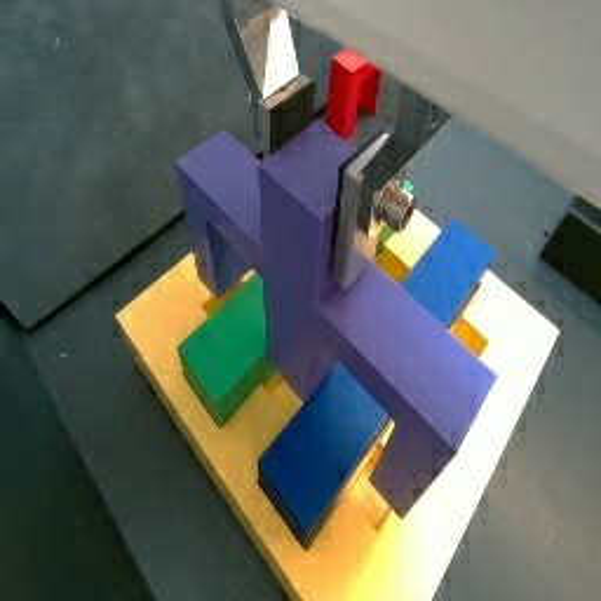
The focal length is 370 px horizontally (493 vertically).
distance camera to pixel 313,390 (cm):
19.7
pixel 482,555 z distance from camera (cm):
25.0
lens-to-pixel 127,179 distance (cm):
33.9
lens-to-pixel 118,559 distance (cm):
22.3
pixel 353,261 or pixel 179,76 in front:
pixel 353,261
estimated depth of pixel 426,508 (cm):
21.1
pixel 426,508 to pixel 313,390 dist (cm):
8.6
